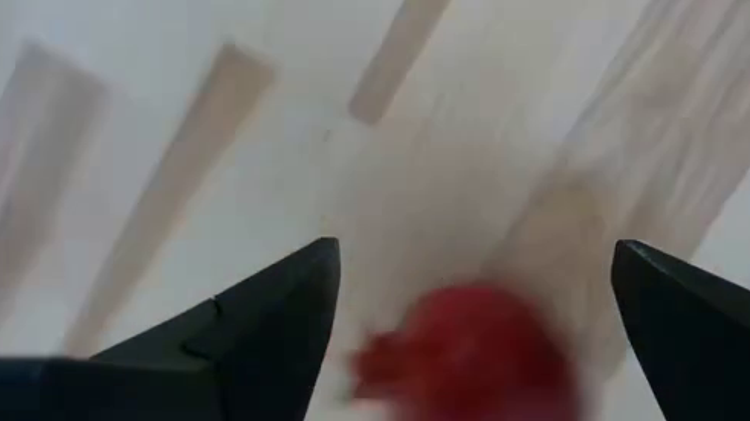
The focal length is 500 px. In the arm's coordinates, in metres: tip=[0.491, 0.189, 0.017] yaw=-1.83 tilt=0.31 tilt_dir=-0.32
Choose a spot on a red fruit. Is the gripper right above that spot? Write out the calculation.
Red fruit: at (468, 347)
Going straight down, the gripper lands at: (473, 244)
Error right in the image ≈ -0.002 m
Error up in the image ≈ -0.023 m
Image right, in the arm's axes = (cos(yaw), sin(yaw)) = (cos(-1.83), sin(-1.83)) = (-0.256, -0.967)
Image up, in the arm's axes = (-sin(yaw), cos(yaw)) = (0.967, -0.256)
Move = error right · image right + error up · image up = -0.002 · (-0.256, -0.967) + (-0.023) · (0.967, -0.256) = (-0.022, 0.008) m
Goal = tip + move = (0.491, 0.189) + (-0.022, 0.008) = (0.469, 0.197) m
Length of the move = √((-0.022)² + 0.008²) = 0.023 m
Lined up (within 0.02 m)? 0.023 ≥ 0.02, so no
